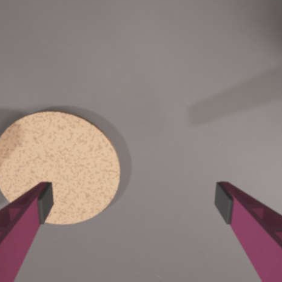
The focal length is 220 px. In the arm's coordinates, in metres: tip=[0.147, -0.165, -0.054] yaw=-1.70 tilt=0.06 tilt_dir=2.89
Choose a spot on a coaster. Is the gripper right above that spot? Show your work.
Coaster: at (59, 161)
Spot straight below the gripper: (132, 158)
Gap right in the image ≈ -0.053 m
Gap up in the image ≈ -0.001 m
Image right, in the arm's axes = (cos(yaw), sin(yaw)) = (cos(-1.70), sin(-1.70)) = (-0.129, -0.992)
Image up, in the arm's axes = (-sin(yaw), cos(yaw)) = (0.992, -0.129)
Move = gap right × image right + gap up × image up = -0.053 × (-0.129, -0.992) + (-0.001) × (0.992, -0.129) = (0.006, 0.053) m
Goal = tip + move = (0.147, -0.165) + (0.006, 0.053) = (0.153, -0.112) m
Distance to move = √(0.006² + 0.053²) = 0.053 m
Lined up (within 0.02 m)? 0.053 ≥ 0.02, so no
